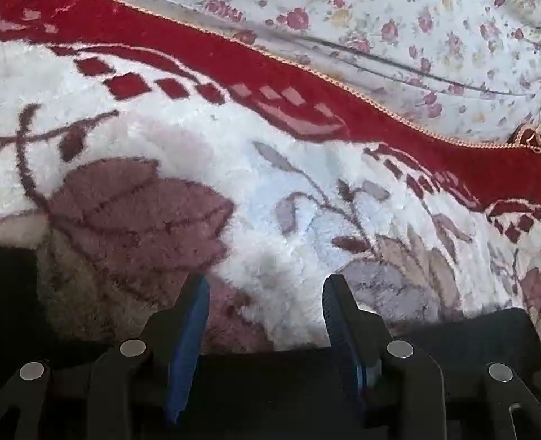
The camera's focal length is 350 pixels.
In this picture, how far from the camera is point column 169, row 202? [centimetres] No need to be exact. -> 17 cm
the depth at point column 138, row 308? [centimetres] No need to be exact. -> 13 cm
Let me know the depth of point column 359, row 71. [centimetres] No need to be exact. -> 38 cm
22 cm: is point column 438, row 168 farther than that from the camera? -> yes
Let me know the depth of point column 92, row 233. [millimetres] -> 139 mm
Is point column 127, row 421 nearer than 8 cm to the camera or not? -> yes
